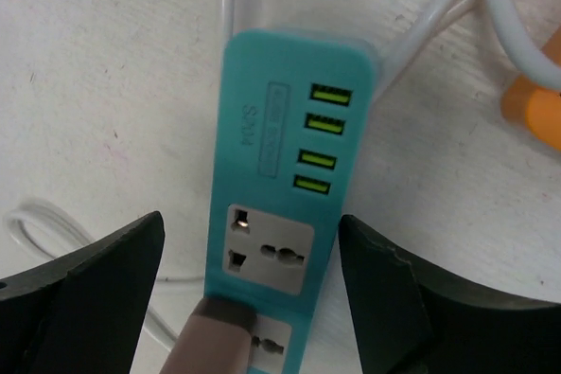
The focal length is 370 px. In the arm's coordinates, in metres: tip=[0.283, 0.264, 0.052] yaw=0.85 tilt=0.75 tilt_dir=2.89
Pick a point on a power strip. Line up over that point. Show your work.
Power strip: pixel (298, 87)
Where the gripper would land: (250, 223)
Error right in the image ≈ 0.024 m
Error up in the image ≈ 0.053 m
Image right, in the arm's axes = (cos(yaw), sin(yaw)) = (cos(0.85), sin(0.85)) = (0.660, 0.751)
Image up, in the arm's axes = (-sin(yaw), cos(yaw)) = (-0.751, 0.660)
Move = error right · image right + error up · image up = 0.024 · (0.660, 0.751) + 0.053 · (-0.751, 0.660) = (-0.024, 0.053) m
Target = tip + move = (0.283, 0.264) + (-0.024, 0.053) = (0.259, 0.317) m
Distance to move = √((-0.024)² + 0.053²) = 0.058 m
Lined up before moving (within 0.02 m)? 0.058 ≥ 0.02, so no
